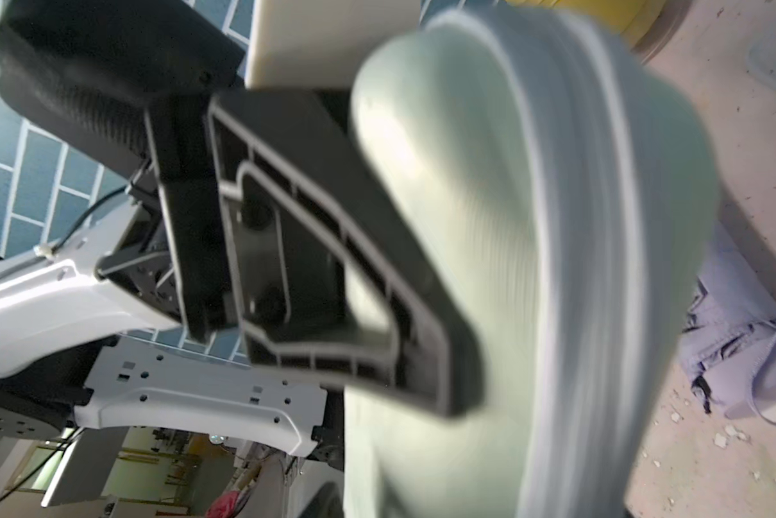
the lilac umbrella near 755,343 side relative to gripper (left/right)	right
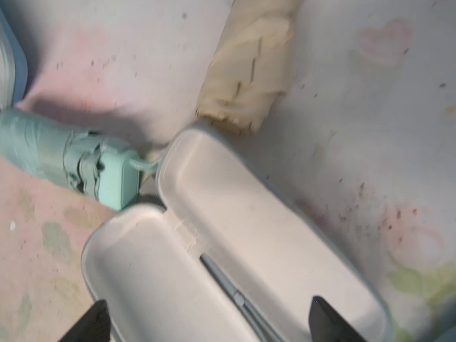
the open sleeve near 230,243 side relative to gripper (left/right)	right
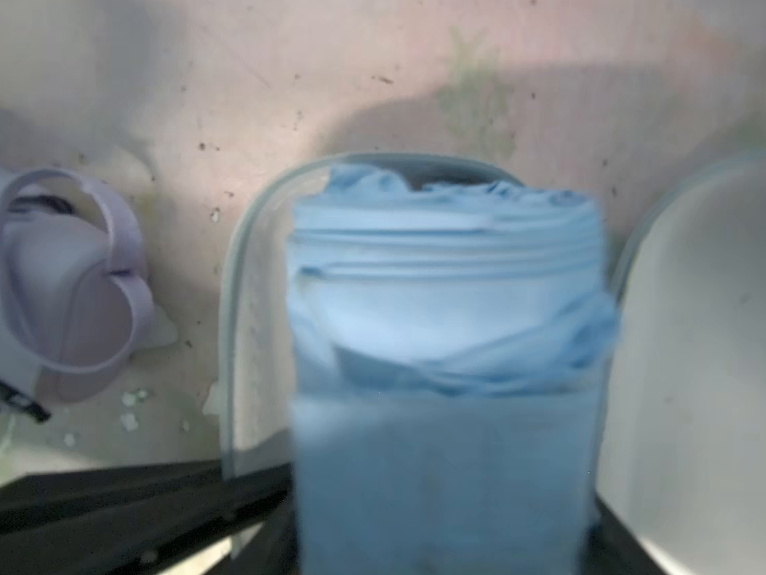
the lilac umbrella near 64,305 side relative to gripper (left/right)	left
